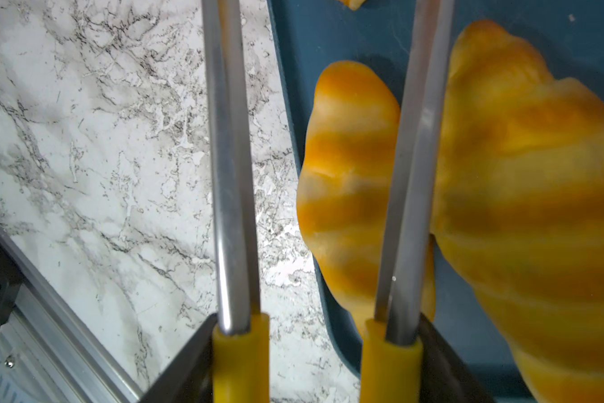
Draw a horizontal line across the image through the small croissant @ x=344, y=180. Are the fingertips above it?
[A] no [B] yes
A
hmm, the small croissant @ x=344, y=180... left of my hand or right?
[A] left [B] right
B
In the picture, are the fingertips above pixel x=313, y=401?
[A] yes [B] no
A
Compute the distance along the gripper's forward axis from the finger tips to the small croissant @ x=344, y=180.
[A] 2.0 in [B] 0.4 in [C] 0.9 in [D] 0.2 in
A
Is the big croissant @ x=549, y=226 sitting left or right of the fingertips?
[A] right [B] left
A
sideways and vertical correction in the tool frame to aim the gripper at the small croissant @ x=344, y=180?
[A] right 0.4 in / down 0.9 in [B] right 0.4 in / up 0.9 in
B
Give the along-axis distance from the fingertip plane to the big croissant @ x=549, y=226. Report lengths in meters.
0.012 m.
